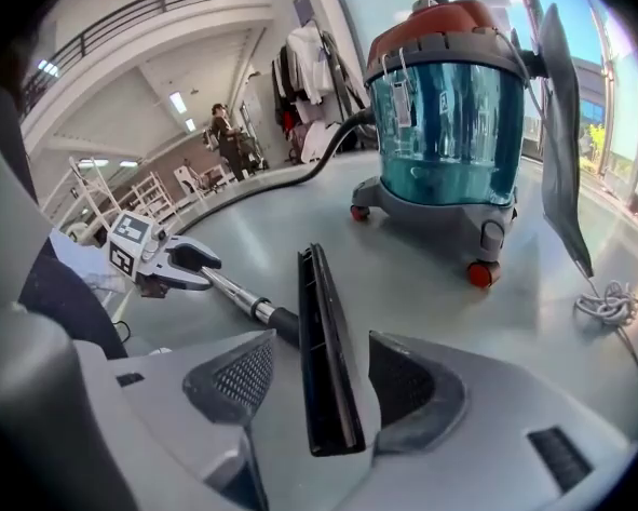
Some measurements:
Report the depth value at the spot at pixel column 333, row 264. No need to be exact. Approx. 0.34 m
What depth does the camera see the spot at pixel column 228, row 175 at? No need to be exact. Approx. 3.06 m
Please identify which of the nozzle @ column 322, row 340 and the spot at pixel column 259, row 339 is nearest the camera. The spot at pixel column 259, row 339
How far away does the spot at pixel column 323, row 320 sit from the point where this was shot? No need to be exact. Approx. 0.14 m
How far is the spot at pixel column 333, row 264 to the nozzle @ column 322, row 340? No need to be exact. Approx. 0.22 m
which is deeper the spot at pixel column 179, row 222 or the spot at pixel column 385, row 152 The spot at pixel column 179, row 222
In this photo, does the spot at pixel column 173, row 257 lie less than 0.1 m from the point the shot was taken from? No
